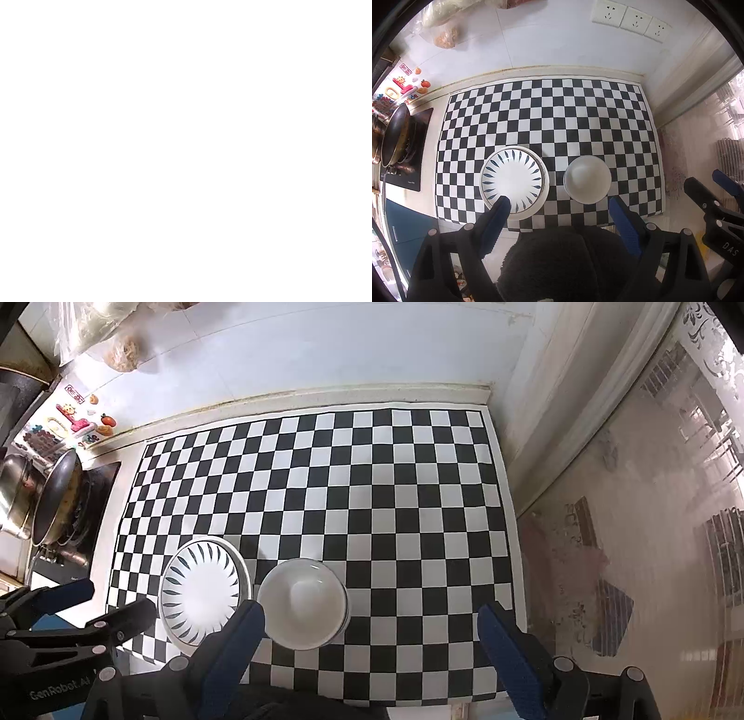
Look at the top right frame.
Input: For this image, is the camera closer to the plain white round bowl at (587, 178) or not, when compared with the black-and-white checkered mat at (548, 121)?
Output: Yep
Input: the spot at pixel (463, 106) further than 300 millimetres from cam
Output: Yep
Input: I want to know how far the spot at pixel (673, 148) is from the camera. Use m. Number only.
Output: 0.480
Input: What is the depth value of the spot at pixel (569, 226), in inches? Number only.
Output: 14.7
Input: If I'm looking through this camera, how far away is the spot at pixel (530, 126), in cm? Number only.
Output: 44.6
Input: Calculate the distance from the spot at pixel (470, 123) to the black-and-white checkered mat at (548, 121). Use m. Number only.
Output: 0.296
